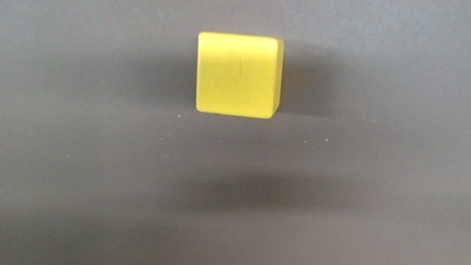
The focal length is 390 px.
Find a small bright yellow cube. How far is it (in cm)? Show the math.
Position in the image: (239, 67)
Edge pixels: (198, 72), (280, 78)
Span in pixels = √((280 − 198)² + (78 − 72)²) = 82 px
Physical span ≈ 5.2 cm
Distance = focal length × physical span ÷ span in pixels = 390 × 5.2 ÷ 82 = 24.7 cm
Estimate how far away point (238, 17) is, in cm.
28.1
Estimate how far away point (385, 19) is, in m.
0.27
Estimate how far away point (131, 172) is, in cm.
31.4
